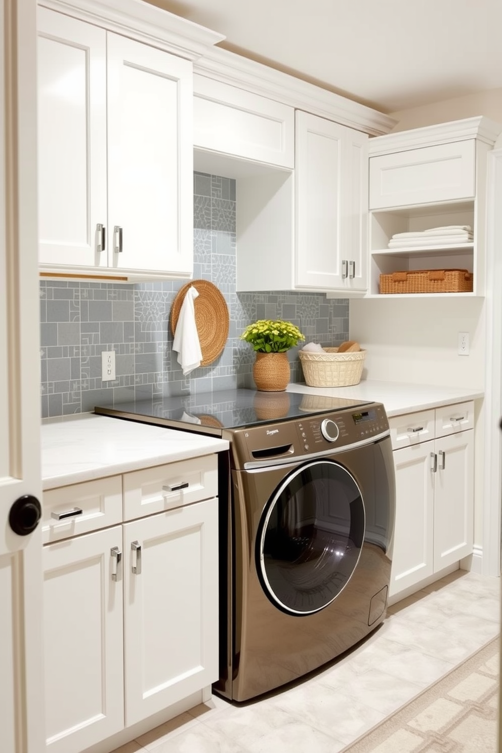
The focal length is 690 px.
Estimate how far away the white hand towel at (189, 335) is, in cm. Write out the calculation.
Endpoints: (188, 289), (193, 370)
Actual size ≈ 34.5 cm
Size in pixels = √((193 - 188)² + (370 - 289)²) = 81 px
Distance from the camera = focal length × actual size / size in pixels = 690 × 34.5 / 81 = 293.9 cm
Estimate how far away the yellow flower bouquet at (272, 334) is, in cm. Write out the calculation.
Endpoints: (241, 337), (304, 337)
Actual size ≈ 28.5 cm
Size in pixels = 304 - 241 = 63 px
Distance from the camera = focal length × actual size / size in pixels = 690 × 28.5 / 63 = 312.1 cm
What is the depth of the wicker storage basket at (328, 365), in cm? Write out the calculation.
Endpoints: (300, 365), (363, 365)
Actual size ≈ 31.1 cm
Size in pixels = 363 - 300 = 63 px
Distance from the camera = focal length × actual size / size in pixels = 690 × 31.1 / 63 = 340.6 cm
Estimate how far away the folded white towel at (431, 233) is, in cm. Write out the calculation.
Endpoints: (393, 235), (472, 231)
Actual size ≈ 37.7 cm
Size in pixels = √((472 - 393)² + (235 - 231)²) = 79 px
Distance from the camera = focal length × actual size / size in pixels = 690 × 37.7 / 79 = 329.3 cm
